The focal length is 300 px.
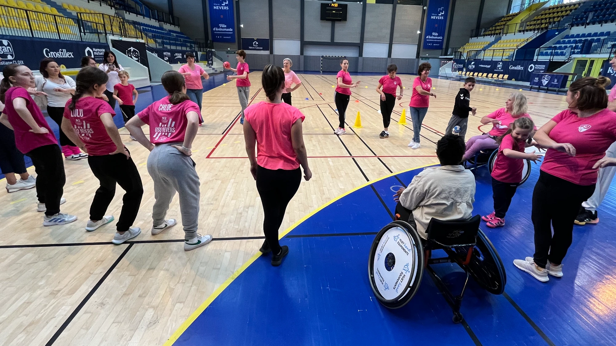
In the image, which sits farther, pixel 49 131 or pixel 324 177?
pixel 324 177

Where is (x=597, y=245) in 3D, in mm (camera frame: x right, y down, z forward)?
(2959, 746, 3049)

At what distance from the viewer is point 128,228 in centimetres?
303

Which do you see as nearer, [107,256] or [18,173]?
[107,256]

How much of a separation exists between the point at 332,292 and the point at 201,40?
30.7 meters

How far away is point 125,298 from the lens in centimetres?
233

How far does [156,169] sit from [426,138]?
20.4 feet

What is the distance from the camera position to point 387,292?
7.13 feet

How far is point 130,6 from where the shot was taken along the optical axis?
2084 cm

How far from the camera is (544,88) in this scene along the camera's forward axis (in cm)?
1709

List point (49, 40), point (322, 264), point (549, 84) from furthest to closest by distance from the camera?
point (549, 84) > point (49, 40) > point (322, 264)

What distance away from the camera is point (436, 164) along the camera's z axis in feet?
17.6

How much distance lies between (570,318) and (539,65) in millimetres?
21097

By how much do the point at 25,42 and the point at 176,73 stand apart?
10.6m

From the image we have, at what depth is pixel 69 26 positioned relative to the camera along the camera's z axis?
1254cm

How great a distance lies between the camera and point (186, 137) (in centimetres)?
238

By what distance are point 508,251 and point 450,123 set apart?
10.1 ft

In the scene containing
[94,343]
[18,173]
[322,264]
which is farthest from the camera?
[18,173]

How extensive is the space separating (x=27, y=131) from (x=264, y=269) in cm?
276

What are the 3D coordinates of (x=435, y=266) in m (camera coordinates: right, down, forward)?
(1.18, 0.87, 2.75)

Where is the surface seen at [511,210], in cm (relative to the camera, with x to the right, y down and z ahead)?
(258, 48, 378)

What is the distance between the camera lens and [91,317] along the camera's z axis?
2.15 metres

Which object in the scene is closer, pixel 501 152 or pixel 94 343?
pixel 94 343
